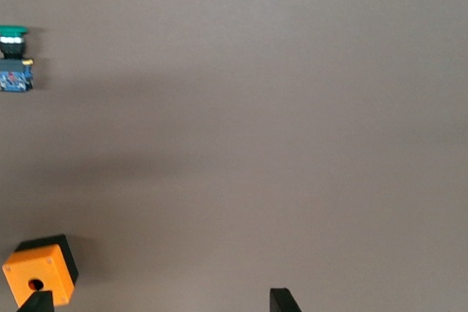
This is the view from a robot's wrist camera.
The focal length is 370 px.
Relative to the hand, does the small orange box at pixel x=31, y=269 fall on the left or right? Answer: Left.
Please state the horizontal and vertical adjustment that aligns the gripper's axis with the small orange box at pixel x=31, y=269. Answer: 19.8 cm to the left and 12.5 cm down.
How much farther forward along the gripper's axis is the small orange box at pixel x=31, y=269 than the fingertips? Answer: 32.3 cm.
